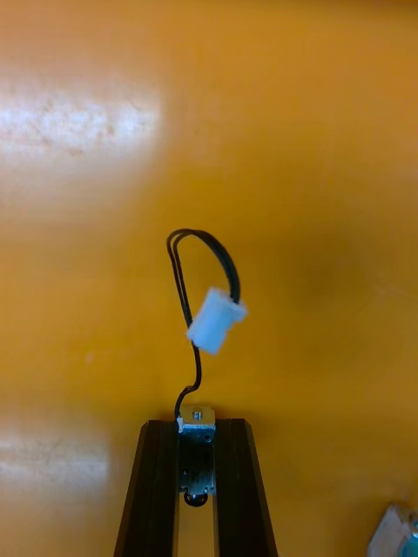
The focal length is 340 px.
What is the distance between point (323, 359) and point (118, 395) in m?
0.061

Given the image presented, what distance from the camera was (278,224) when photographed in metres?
0.092

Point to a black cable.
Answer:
(232, 276)

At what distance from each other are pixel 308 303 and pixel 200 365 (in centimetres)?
3.6

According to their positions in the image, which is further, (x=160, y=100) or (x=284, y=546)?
(x=284, y=546)

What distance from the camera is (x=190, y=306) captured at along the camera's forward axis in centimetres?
9.6

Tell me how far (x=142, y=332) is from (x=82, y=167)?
0.157ft

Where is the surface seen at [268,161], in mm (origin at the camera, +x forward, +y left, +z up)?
(89, -18, 28)

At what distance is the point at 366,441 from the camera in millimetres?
104

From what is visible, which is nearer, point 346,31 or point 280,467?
point 346,31

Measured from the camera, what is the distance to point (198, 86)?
8.6 cm

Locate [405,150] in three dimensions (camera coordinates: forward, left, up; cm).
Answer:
(8.9, -5.4, 3.1)

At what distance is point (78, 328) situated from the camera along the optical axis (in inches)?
3.83

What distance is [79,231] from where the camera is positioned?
92mm

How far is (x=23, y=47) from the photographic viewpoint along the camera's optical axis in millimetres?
84

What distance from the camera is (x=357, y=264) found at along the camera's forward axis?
9.4cm

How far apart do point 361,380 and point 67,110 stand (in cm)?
11.1
